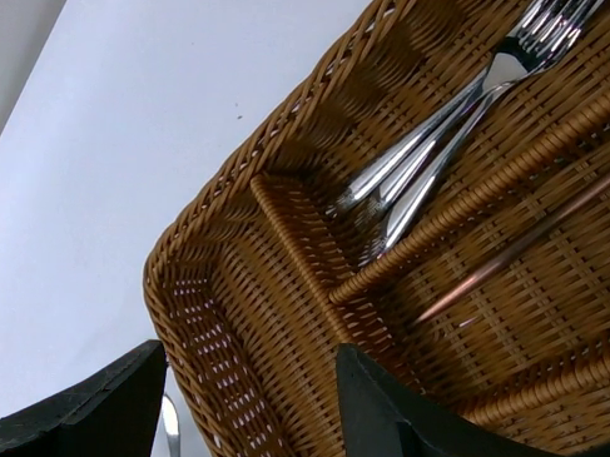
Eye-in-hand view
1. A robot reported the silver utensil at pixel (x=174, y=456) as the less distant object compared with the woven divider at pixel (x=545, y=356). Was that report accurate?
no
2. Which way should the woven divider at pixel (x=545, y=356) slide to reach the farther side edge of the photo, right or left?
left
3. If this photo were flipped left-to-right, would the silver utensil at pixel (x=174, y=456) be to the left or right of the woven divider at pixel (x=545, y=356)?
right
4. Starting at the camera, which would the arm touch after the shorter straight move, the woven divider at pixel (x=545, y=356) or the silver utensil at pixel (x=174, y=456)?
the woven divider
